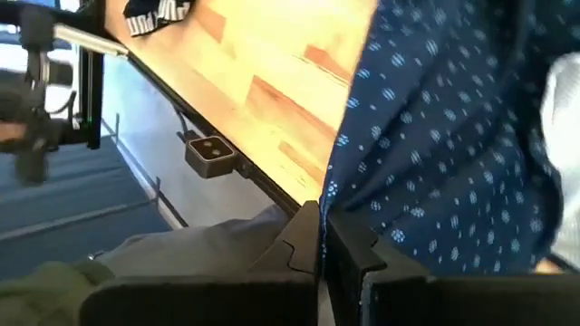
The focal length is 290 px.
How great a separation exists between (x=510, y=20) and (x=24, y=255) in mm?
2611

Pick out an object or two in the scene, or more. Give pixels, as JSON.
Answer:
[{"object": "dark band", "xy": [159, 14]}]

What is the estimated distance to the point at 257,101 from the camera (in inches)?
13.26

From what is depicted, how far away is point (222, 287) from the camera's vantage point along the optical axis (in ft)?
0.11

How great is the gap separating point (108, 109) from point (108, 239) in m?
1.28

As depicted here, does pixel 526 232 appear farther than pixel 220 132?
No

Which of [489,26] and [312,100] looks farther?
[312,100]

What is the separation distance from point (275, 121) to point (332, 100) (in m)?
0.08

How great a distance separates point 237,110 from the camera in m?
0.36

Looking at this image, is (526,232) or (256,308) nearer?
(256,308)

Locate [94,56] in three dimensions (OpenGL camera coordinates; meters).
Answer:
(-0.406, 0.219, -0.592)

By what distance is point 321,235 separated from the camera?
82mm

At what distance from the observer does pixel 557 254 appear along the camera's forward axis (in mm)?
179

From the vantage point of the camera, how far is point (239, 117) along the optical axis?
0.36 meters

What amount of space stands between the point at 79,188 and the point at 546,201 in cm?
279.6

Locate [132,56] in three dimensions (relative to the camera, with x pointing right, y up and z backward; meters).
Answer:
(-0.283, 0.189, -0.512)

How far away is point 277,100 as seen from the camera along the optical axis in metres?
0.32

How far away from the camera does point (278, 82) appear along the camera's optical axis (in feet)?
1.02
